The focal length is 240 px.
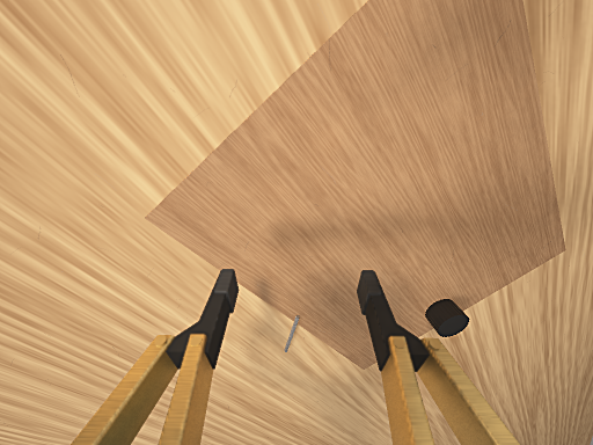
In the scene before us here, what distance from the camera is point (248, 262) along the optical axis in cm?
18.6

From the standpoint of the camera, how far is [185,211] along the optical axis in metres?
0.158

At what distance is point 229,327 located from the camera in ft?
0.730

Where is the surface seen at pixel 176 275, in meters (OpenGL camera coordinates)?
(-0.094, -0.041, -0.185)

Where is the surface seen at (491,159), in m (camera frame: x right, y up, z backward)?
(0.146, 0.047, -0.176)

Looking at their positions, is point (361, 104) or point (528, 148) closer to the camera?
point (361, 104)

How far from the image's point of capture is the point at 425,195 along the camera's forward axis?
0.597ft

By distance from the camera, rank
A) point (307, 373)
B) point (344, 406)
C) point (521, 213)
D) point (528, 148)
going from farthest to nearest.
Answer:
point (344, 406) → point (307, 373) → point (521, 213) → point (528, 148)

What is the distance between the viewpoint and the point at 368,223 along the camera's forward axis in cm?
18.6

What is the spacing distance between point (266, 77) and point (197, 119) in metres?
0.046

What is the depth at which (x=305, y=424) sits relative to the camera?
0.345 meters

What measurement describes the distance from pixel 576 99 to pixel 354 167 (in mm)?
165

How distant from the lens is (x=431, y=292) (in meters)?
0.240

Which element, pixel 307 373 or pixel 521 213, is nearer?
pixel 521 213

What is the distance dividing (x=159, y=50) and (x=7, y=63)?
0.070 metres

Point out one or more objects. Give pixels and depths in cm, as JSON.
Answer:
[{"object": "cap", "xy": [446, 318], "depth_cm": 23.2}]

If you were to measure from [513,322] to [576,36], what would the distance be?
304mm

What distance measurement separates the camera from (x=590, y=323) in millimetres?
333
